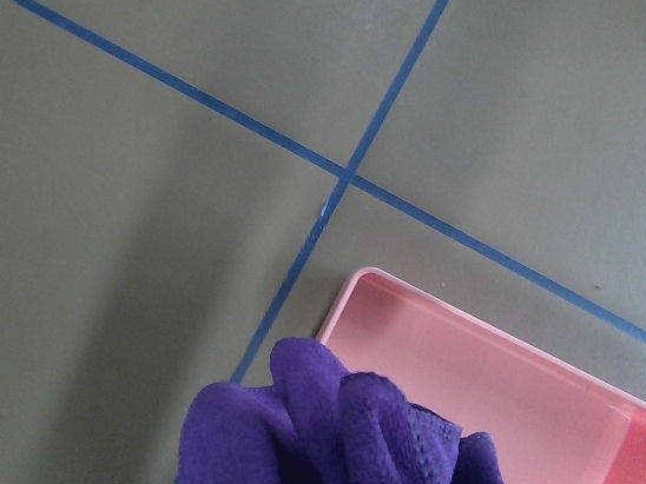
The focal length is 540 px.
**Question:** Find out if pixel (1, 238) is farther than 70 cm from the camera
True or false?
**Answer:** false

**Question:** Let me check the distance from pixel (426, 138) to pixel (1, 238). Answer in cm.
**Answer:** 39.0 cm

**Question:** Tell me how far into the scene pixel (426, 138) sits, measured from the camera. Answer in cm.
**Answer:** 50.4 cm

**Question:** depth from camera for pixel (582, 253)
Answer in cm.
**Answer:** 51.4 cm

